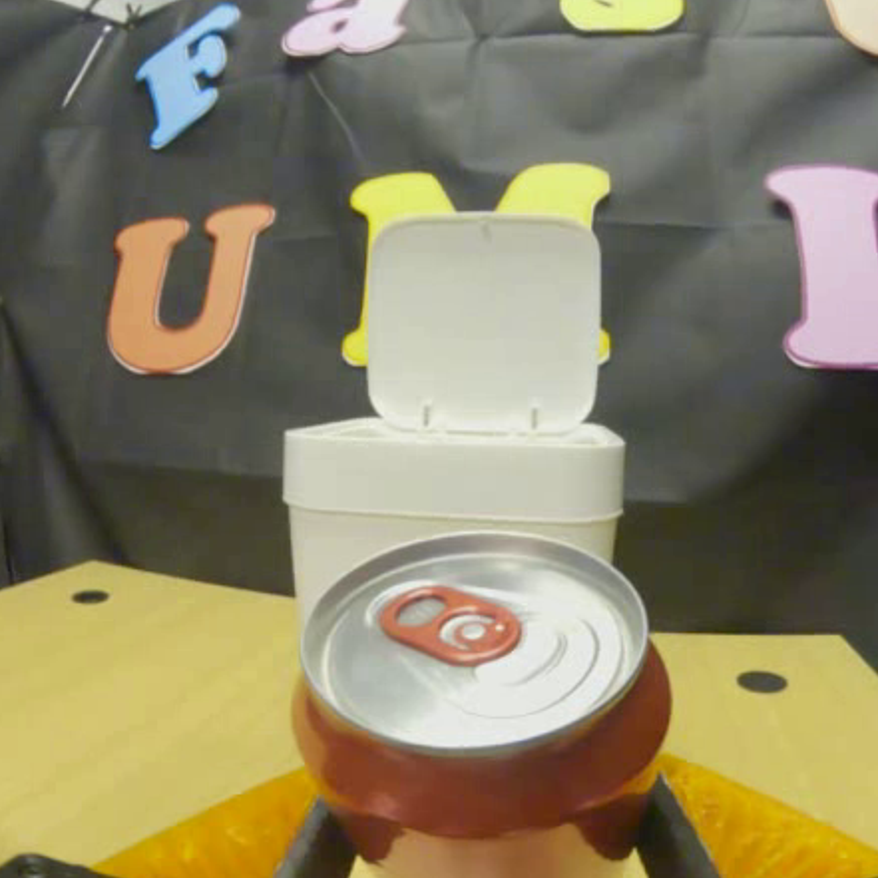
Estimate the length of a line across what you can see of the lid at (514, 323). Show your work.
Real span: about 18.6 cm
Opposite edges: (367, 323), (598, 323)
Apparent span = 598 - 367 = 231 px
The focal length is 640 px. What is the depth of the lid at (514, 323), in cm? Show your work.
Distance from the camera = focal length * real span / apparent span = 640 * 18.6 / 231 = 51.5 cm
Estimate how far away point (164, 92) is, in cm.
81.5
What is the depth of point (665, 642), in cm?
69.1
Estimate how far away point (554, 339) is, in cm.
48.9
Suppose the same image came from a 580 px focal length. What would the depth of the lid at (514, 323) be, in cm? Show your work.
Distance from the camera = focal length * real span / apparent span = 580 * 18.6 / 231 = 46.7 cm
